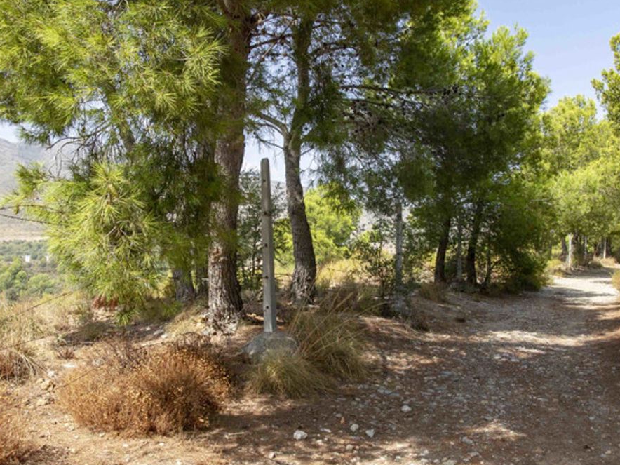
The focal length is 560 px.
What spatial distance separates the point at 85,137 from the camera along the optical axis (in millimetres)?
4114

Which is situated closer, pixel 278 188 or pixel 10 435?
pixel 10 435

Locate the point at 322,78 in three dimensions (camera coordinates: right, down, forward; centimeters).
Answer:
(19, -207, 762)

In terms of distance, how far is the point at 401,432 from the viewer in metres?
5.09

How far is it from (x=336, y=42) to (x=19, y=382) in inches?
236

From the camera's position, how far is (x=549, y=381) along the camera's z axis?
682 cm

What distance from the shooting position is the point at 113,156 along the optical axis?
417 centimetres

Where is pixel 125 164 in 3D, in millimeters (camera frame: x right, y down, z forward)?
(-1322, -479, 4056)

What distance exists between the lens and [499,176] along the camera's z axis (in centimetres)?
1613

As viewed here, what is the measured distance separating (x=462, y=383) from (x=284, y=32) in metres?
5.63

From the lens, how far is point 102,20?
3.87 metres

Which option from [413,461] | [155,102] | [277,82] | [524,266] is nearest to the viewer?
[155,102]

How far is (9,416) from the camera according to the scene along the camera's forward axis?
4541 millimetres

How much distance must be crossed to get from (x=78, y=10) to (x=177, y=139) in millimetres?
1050

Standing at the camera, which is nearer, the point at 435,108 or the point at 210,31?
the point at 210,31

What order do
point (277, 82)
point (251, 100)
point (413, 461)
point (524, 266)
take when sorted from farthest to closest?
point (524, 266)
point (277, 82)
point (251, 100)
point (413, 461)

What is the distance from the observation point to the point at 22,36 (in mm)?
3914

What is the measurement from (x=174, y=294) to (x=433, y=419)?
18.6 ft

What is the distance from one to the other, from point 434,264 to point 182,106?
51.4ft

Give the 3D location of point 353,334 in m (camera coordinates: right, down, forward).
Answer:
(0.59, 1.37, 7.38)

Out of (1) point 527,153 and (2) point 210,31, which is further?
(1) point 527,153

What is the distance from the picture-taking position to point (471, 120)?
9833 millimetres

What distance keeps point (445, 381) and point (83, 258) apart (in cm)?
467
